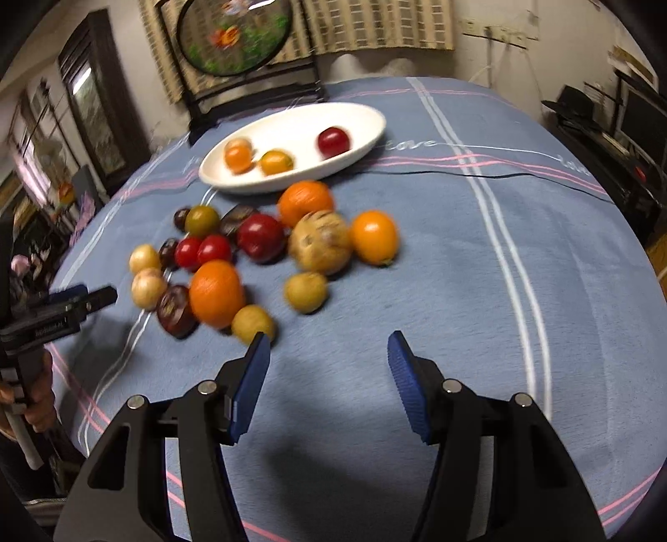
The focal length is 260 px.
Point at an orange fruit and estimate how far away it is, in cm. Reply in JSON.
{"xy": [216, 288], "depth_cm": 14.7}
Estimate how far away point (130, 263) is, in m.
0.207
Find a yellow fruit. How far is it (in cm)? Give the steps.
Location: (307, 290)
Edges: (283, 293), (327, 293)
Apparent size = 327 − 283 = 44 px
True size ≈ 2.8 cm
Depth = focal length × true size ÷ apparent size = 260 × 2.8 ÷ 44 = 16.5 cm
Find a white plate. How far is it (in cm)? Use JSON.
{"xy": [292, 130], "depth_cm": 37.1}
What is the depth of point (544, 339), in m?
0.114
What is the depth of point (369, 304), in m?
0.163
